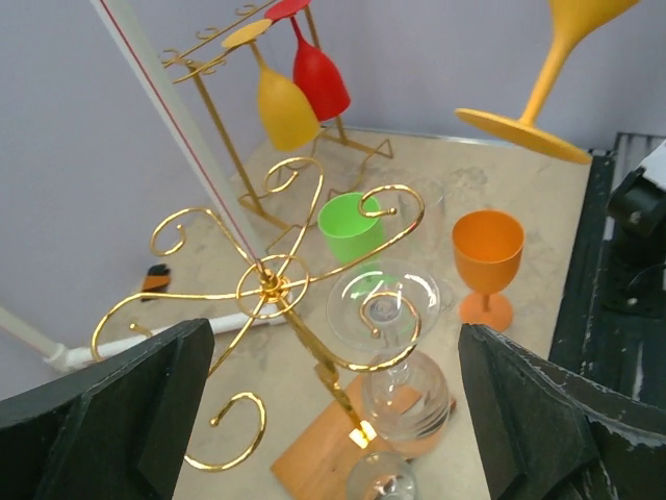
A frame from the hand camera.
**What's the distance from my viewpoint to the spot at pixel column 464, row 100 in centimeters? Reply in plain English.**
The z-distance from the camera to the spot at pixel column 464, row 100 is 88.4cm.

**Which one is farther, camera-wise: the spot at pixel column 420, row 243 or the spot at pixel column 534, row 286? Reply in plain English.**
Of the spot at pixel column 420, row 243 and the spot at pixel column 534, row 286, the more remote from the camera is the spot at pixel column 420, row 243.

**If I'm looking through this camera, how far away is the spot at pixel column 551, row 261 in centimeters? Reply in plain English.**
By my estimate, the spot at pixel column 551, row 261 is 65.7cm from the camera.

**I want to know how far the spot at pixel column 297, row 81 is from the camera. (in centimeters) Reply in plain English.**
By my estimate, the spot at pixel column 297, row 81 is 69.8cm from the camera.

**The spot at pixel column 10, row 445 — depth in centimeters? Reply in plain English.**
The spot at pixel column 10, row 445 appears at a camera distance of 6.3cm.

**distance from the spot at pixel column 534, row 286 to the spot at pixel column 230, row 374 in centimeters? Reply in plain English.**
Going straight from the spot at pixel column 534, row 286 to the spot at pixel column 230, row 374 covers 46.4cm.

